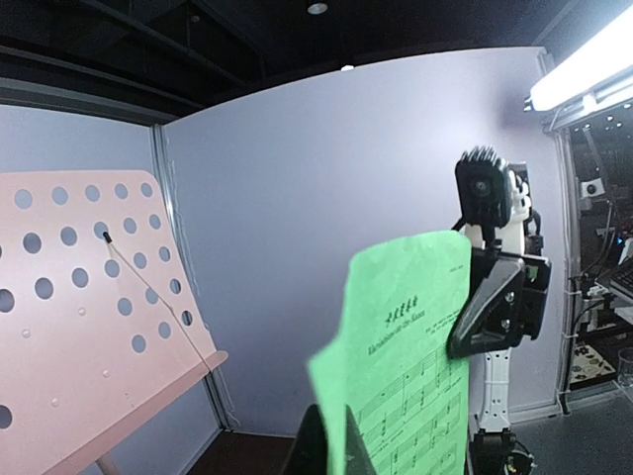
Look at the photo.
Tell which is farther away: the point at (221,368) or the point at (267,92).
point at (221,368)
Distance of the point at (452,298) from the lens? Give it in centimetres. Number only.
17.6
Which is nearer to us in this shot, the point at (286,23) or the point at (242,233)?
point at (242,233)
If you measured straight from the point at (286,23) to the point at (585,309) with a ruler, what would you get? Give it in centimetres. Number only.
322.0
Estimate the distance from the camera to the point at (585,309). Give it in centimetres. Number only.
63.7
